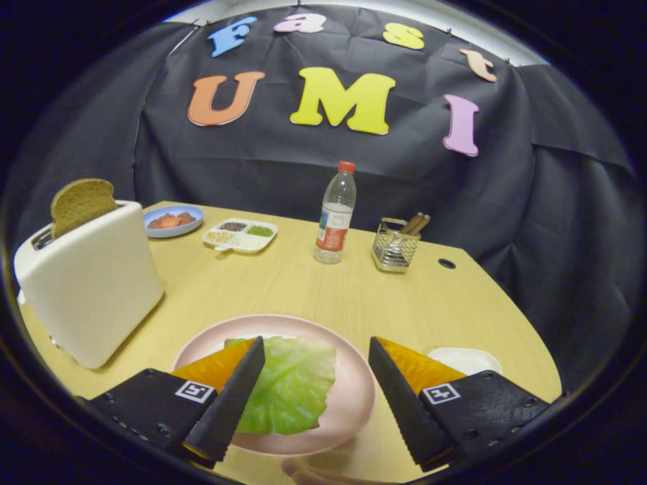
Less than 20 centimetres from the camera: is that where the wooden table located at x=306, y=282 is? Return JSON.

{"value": false}

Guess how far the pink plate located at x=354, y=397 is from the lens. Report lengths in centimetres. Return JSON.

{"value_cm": 16.3}

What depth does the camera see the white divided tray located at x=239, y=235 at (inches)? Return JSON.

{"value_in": 18.8}

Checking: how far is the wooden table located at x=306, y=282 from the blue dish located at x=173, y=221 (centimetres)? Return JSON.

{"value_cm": 41.1}

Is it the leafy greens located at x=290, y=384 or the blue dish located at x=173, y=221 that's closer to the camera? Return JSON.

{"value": "leafy greens"}

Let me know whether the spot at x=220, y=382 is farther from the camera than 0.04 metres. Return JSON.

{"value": true}

